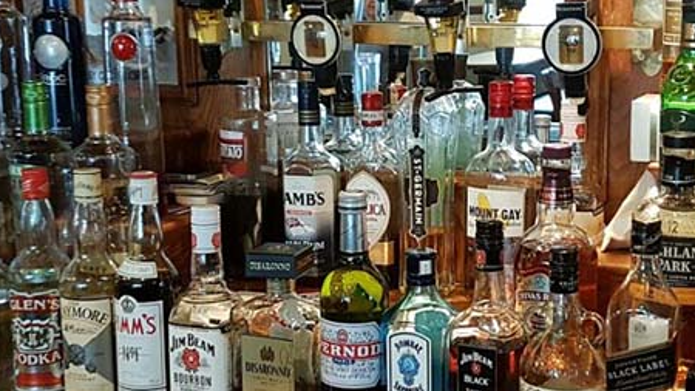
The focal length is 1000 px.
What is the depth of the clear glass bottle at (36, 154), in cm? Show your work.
Opposite edges: (35, 77), (17, 248)
True size ≈ 24.0 cm
Size in the image = sqrt((35 - 17)^2 + (248 - 77)^2) = 172 px
Distance = focal length * true size / size in the image = 1000 * 24.0 / 172 = 139.5 cm
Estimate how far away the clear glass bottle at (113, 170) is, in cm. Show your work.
Opposite edges: (98, 84), (115, 261)
True size ≈ 24.2 cm
Size in the image = sqrt((115 - 98)^2 + (261 - 84)^2) = 178 px
Distance = focal length * true size / size in the image = 1000 * 24.2 / 178 = 136.0 cm
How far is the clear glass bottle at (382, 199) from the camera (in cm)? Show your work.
Opposite edges: (381, 92), (387, 289)
True size ≈ 26.2 cm
Size in the image = sqrt((387 - 381)^2 + (289 - 92)^2) = 197 px
Distance = focal length * true size / size in the image = 1000 * 26.2 / 197 = 133.0 cm
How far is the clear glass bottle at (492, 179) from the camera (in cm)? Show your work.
Opposite edges: (501, 78), (510, 265)
True size ≈ 23.4 cm
Size in the image = sqrt((510 - 501)^2 + (265 - 78)^2) = 187 px
Distance = focal length * true size / size in the image = 1000 * 23.4 / 187 = 125.1 cm
